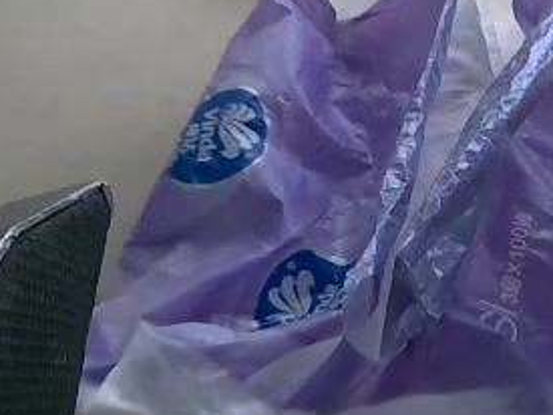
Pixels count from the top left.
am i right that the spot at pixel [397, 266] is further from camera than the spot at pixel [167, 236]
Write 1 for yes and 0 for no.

0

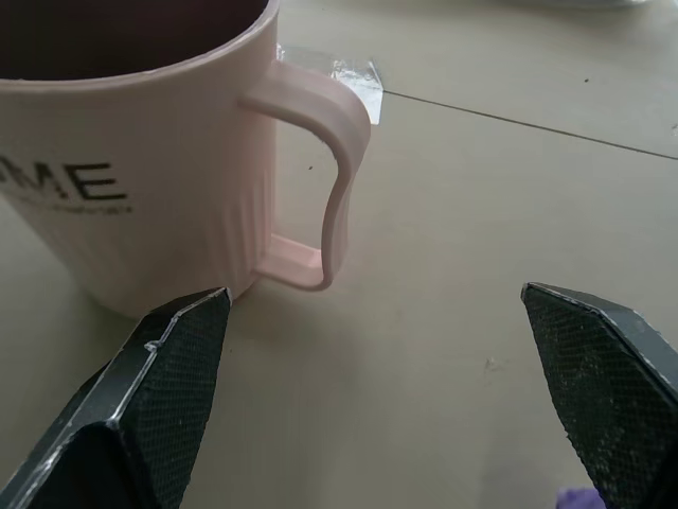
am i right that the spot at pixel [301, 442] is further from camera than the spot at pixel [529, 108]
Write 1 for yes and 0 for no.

0

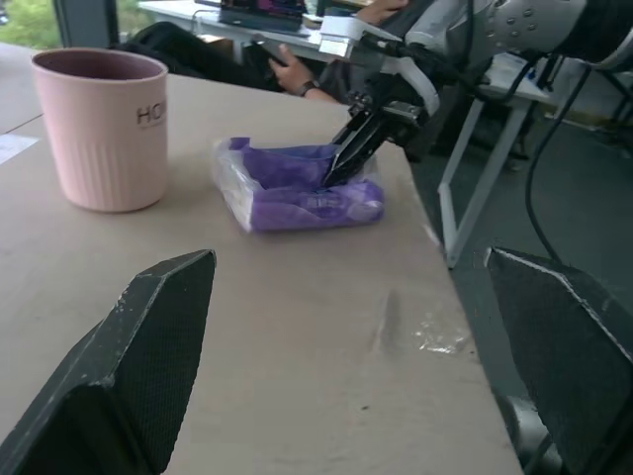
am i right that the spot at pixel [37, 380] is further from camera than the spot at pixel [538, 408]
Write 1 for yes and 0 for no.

1

